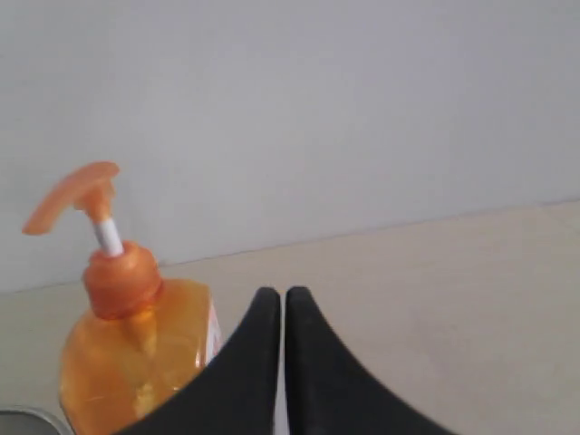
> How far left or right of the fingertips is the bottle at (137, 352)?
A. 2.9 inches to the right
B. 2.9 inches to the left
B.
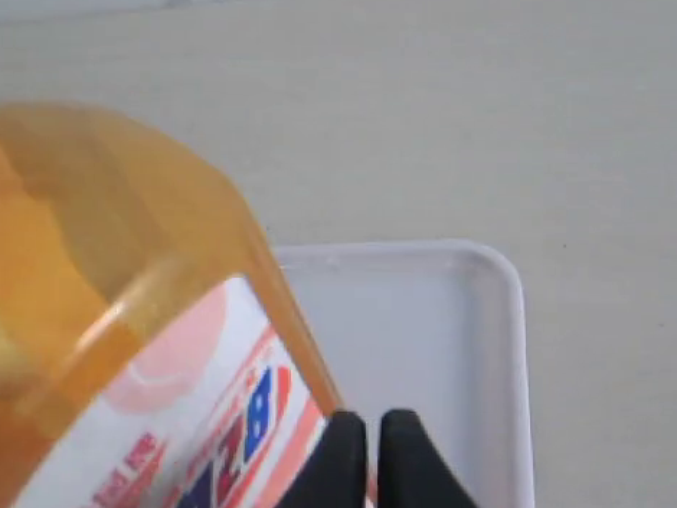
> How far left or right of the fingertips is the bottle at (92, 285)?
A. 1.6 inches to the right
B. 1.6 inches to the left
B.
